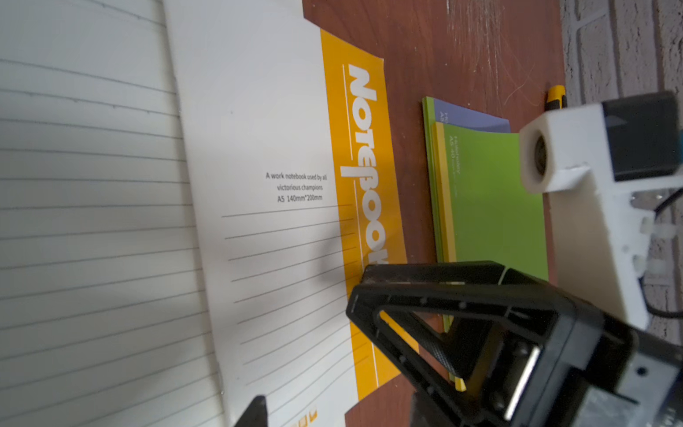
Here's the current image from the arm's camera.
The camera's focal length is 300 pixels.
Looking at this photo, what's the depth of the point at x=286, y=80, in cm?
Around 16.2 cm
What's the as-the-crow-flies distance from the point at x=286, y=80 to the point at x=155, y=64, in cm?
Around 6.1 cm
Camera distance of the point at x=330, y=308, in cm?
Around 16.6 cm
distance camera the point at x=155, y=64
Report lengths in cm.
Around 12.1 cm
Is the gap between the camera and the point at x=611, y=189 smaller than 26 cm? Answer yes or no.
Yes
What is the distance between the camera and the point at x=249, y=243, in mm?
Around 139 mm
